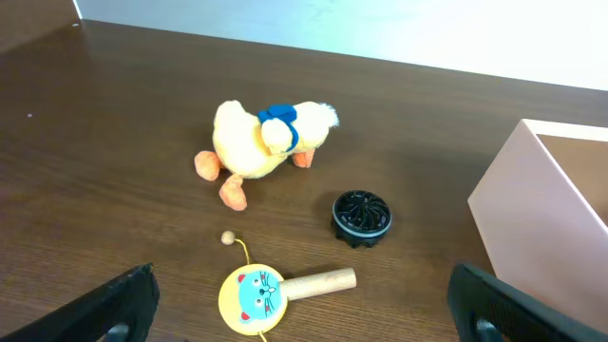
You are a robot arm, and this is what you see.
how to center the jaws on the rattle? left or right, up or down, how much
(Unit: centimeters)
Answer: left by 3.4, down by 10.4
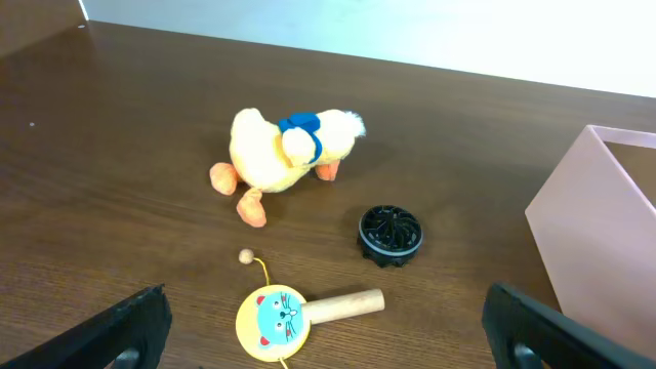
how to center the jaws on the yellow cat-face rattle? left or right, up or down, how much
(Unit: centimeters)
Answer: left by 3.4, down by 10.4
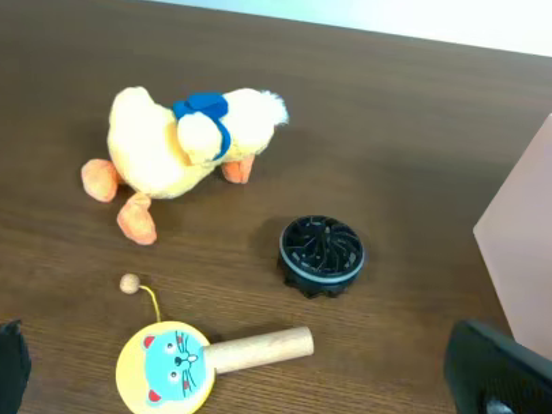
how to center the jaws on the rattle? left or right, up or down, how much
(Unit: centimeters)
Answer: left by 3.4, down by 10.4
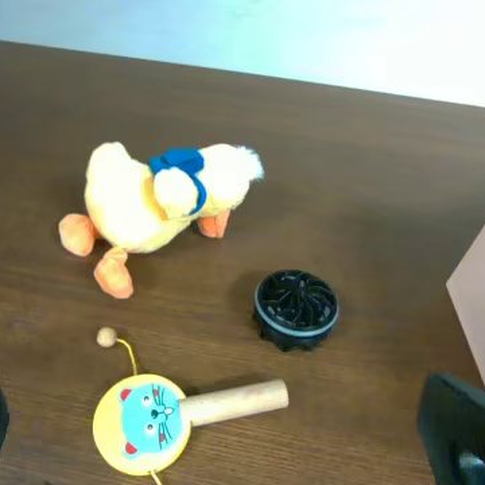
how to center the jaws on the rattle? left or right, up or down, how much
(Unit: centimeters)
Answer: left by 3.4, down by 10.4
